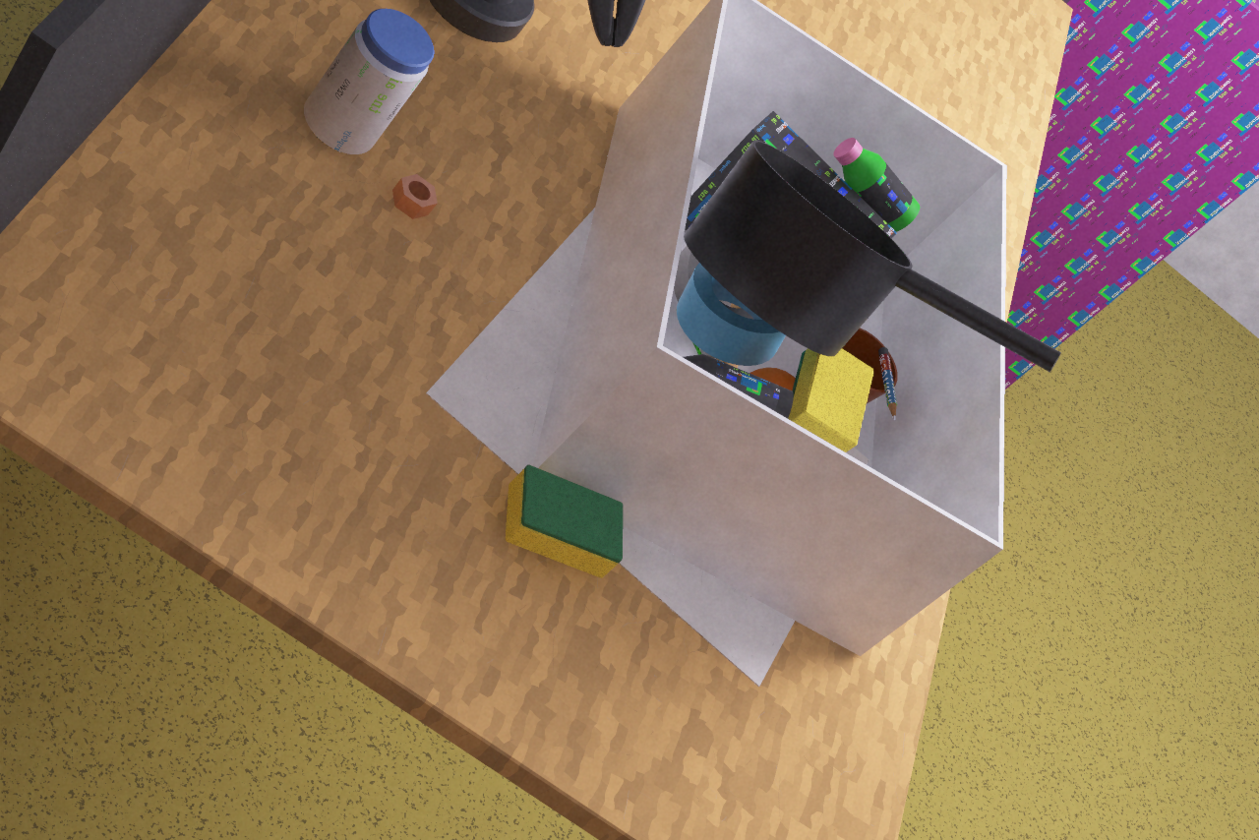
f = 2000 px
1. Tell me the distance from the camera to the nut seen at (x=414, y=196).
2.05m
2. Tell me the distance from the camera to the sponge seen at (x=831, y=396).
2.01m
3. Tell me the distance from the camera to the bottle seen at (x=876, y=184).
2.21m
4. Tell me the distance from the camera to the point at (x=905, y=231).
2.40m
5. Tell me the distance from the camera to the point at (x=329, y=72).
1.98m
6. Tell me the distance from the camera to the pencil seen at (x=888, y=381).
2.18m
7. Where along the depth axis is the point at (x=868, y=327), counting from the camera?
2.37m
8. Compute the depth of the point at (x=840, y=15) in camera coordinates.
2.76m
